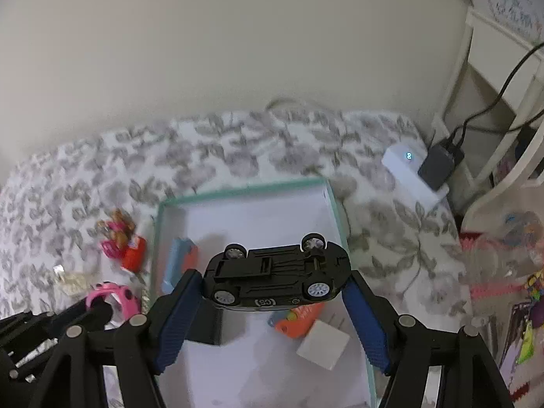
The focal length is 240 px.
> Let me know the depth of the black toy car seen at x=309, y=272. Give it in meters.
~0.108 meters
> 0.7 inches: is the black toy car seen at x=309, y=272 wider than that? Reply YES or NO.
YES
